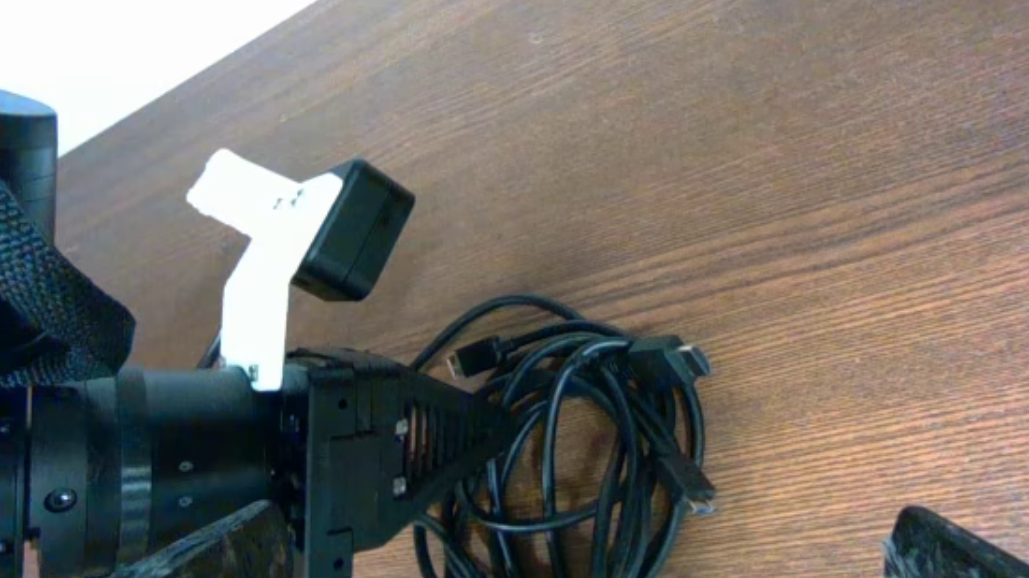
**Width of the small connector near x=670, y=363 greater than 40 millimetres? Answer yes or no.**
No

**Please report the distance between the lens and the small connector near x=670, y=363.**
Close to 23.7 centimetres.

